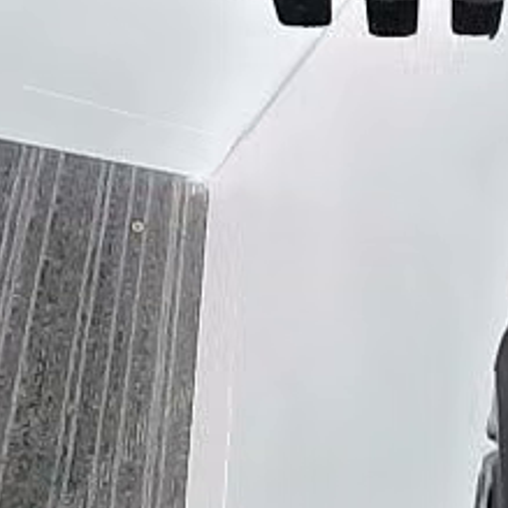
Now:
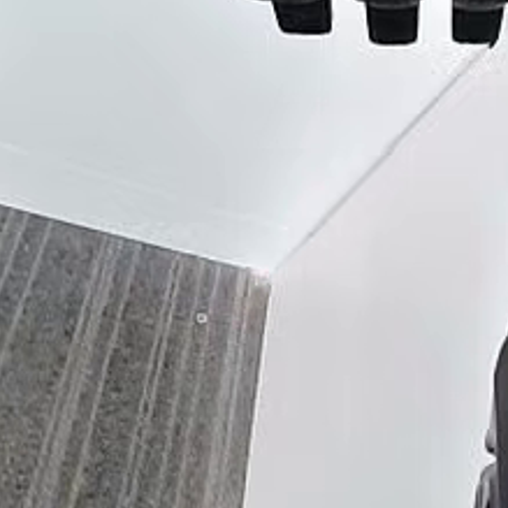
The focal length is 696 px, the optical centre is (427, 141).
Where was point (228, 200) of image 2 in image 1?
[150, 104]
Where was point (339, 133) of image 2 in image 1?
[258, 26]
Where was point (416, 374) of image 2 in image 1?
[342, 270]
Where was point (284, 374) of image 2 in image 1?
[224, 277]
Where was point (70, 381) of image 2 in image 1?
[0, 296]
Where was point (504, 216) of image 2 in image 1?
[422, 104]
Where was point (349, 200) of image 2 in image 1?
[277, 98]
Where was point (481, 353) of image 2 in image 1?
[400, 245]
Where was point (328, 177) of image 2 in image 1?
[253, 75]
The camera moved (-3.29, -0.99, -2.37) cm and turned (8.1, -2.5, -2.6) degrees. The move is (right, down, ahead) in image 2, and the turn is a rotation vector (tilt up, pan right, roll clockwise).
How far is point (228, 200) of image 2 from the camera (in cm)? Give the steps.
In image 1: (150, 104)
Lens distortion: small
With the camera's turn undone = (150, 104) rotated by (-8.1, 2.5, 2.6) degrees = (184, 191)
Disparity in x = 184 - 228 = -44 px
Pixels from centre = 184 - 427 = -243 px
Depth = (focal length * move right - pixels from centre * move ahead) / disparity = (696 * (-3.29) - (-243) * (-2.37)) / (-44) = (-2289.84 - 575.91) / (-44) = -2865.75 / (-44) = 65.1 cm
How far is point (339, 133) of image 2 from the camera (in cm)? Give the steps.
In image 1: (258, 26)
Lens distortion: small
With the camera's turn undone = (258, 26) rotated by (-8.1, 2.5, 2.6) degrees = (295, 119)
Disparity in x = 295 - 339 = -44 px
Pixels from centre = 295 - 427 = -132 px
Depth = (focal length * move right - pixels from centre * move ahead) / disparity = (696 * (-3.29) - (-132) * (-2.37)) / (-44) = (-2289.84 - 312.84) / (-44) = -2602.68 / (-44) = 59.2 cm
